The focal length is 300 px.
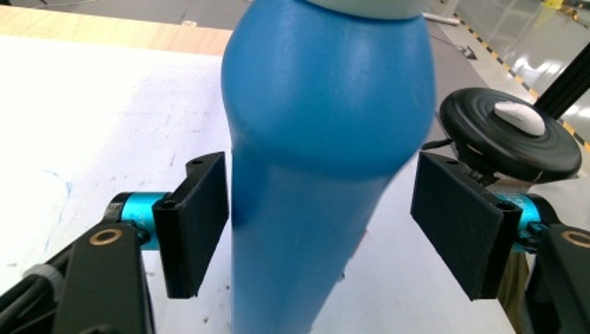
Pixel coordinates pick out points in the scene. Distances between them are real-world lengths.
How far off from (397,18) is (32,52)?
0.410 meters

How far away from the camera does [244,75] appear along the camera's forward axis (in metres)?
0.062

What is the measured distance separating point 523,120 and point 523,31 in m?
2.446

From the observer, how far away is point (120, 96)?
0.294m

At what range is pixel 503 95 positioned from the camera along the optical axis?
0.801 meters

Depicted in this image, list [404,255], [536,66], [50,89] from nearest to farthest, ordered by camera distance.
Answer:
[404,255]
[50,89]
[536,66]

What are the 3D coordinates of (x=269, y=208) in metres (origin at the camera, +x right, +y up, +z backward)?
(-0.006, -0.010, -0.075)

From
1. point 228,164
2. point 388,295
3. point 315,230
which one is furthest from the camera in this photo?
point 228,164

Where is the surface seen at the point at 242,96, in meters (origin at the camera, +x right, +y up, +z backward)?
(-0.011, 0.014, -0.062)

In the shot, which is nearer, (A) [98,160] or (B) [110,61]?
(A) [98,160]

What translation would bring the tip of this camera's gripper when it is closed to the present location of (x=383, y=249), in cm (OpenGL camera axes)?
(5.6, -5.4, -10.9)

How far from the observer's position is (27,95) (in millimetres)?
275

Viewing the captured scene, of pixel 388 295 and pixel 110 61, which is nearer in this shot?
pixel 388 295

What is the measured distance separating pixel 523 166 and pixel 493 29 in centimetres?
251.6

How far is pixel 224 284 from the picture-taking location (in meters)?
0.188

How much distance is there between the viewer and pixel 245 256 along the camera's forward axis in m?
0.097

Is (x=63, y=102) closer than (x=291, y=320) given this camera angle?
No

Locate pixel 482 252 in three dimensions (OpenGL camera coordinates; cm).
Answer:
(4.7, -2.1, -7.5)

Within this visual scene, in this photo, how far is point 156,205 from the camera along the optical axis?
0.245 feet

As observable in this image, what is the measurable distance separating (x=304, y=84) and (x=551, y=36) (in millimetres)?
3216

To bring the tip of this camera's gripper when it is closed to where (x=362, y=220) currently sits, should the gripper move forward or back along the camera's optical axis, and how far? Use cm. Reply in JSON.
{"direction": "back", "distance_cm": 3.3}

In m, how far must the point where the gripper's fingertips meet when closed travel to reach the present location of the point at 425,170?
0.038

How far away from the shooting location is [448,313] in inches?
7.78

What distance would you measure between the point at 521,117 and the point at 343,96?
809 millimetres

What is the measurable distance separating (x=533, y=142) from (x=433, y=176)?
0.752 meters

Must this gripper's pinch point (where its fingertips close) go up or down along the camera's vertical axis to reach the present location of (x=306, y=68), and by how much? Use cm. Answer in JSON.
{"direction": "up", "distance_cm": 2.6}

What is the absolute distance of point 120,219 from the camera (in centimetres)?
7.9
